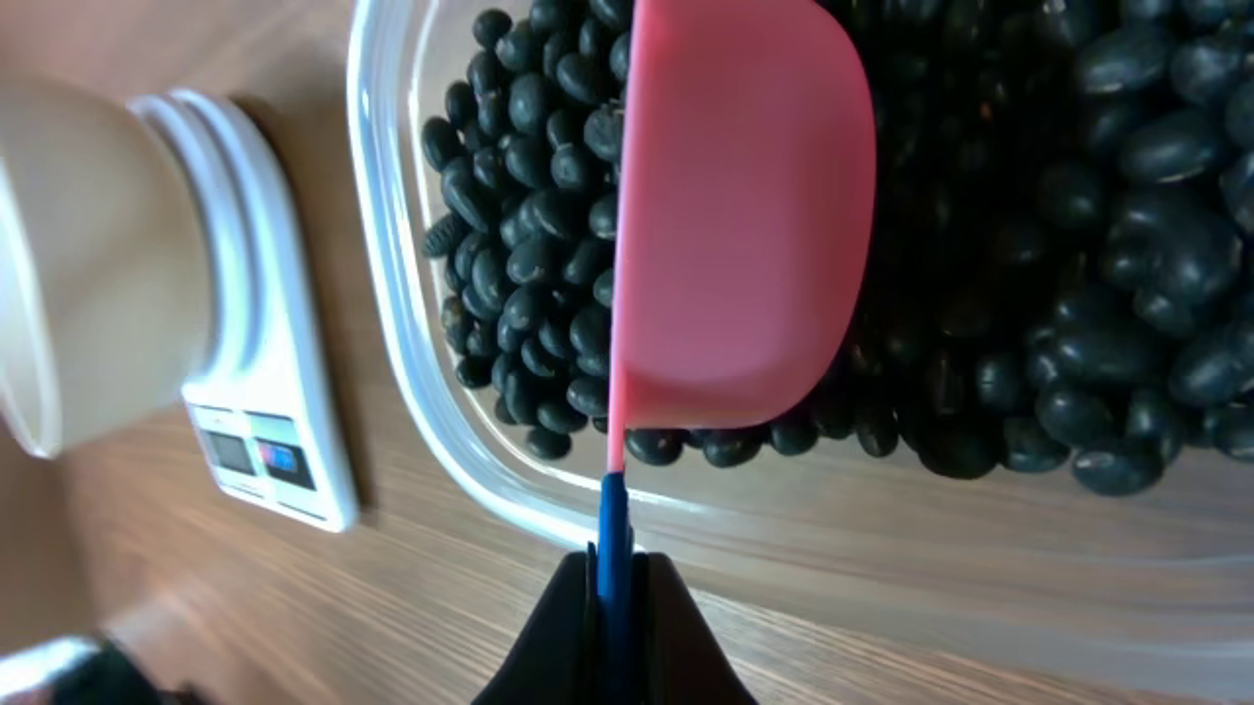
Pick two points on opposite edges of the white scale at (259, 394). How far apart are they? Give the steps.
Physical span: about 21.4 cm
Opposite edges: (194, 92), (284, 513)
Span in the image = sqrt((284 - 194)^2 + (513 - 92)^2) = 431 px
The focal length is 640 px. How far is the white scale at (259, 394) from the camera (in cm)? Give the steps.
Depth = focal length * physical span / span in the image = 640 * 21.4 / 431 = 31.8 cm
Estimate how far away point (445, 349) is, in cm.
13.6
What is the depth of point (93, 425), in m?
0.259
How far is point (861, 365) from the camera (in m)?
0.105
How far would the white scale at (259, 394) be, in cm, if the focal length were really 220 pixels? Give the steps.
Depth = focal length * physical span / span in the image = 220 * 21.4 / 431 = 10.9 cm
